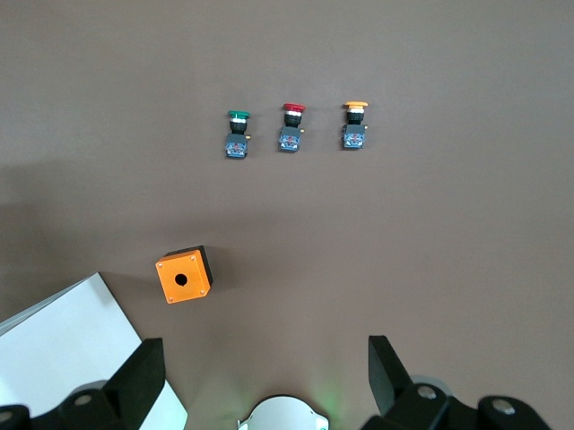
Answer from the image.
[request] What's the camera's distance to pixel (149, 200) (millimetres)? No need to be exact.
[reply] 637 millimetres
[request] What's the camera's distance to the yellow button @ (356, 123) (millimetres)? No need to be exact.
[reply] 599 millimetres
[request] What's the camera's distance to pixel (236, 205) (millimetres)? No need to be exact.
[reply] 639 millimetres
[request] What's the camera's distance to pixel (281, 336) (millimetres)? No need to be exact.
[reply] 690 millimetres
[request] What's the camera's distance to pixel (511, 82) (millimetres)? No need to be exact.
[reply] 598 millimetres
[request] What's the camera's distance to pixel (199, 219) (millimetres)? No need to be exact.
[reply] 644 millimetres
